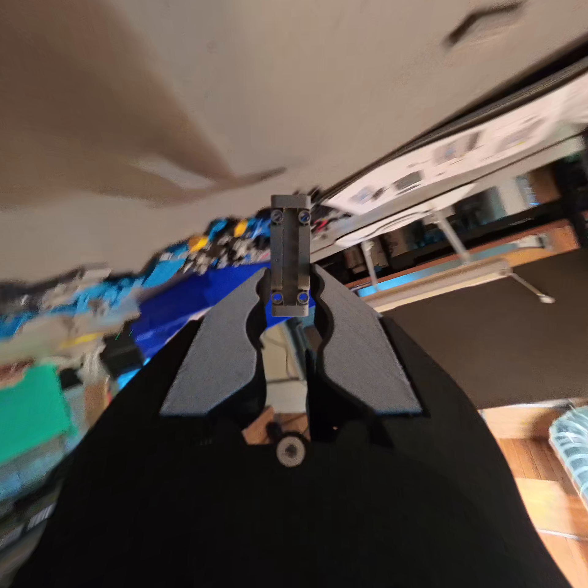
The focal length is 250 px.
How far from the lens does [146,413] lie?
62 mm

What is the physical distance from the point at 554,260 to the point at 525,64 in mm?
326

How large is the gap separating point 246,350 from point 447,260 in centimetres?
203.3

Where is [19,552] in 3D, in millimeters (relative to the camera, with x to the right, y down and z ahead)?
(-3650, 3438, 3276)

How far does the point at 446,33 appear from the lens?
8.8 cm

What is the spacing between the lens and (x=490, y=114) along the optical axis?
0.142 m

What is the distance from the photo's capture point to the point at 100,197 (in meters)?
0.108

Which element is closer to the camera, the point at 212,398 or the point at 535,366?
the point at 212,398

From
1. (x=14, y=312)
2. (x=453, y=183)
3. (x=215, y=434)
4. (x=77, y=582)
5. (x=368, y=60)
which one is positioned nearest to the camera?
(x=77, y=582)

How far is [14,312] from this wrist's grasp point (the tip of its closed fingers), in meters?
0.191

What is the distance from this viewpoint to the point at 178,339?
0.277 ft

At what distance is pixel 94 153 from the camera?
85mm

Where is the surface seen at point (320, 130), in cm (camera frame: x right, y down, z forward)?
(1.3, -7.8, 11.7)

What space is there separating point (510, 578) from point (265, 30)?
0.123m

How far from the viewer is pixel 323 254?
23.66 inches

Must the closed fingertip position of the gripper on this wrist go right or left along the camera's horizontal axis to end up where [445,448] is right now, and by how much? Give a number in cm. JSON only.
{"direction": "right", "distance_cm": 3.5}

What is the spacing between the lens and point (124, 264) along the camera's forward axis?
0.657ft

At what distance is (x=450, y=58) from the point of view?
0.330 ft

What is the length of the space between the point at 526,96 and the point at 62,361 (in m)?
1.348

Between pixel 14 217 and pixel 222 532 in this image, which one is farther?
pixel 14 217

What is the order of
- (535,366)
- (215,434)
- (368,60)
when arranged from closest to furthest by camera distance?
(215,434), (368,60), (535,366)

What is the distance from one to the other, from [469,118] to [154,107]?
17.0cm

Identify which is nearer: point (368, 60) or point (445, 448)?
point (445, 448)

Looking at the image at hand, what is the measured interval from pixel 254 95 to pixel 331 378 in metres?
0.097

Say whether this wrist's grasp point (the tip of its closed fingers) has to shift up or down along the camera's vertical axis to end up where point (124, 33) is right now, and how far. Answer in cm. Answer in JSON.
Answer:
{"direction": "up", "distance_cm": 4.4}

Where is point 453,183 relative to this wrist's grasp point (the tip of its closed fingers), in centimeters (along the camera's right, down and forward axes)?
(21.5, -13.3, 17.9)

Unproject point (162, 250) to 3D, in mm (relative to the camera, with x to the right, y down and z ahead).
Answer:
(-107, -35, 200)
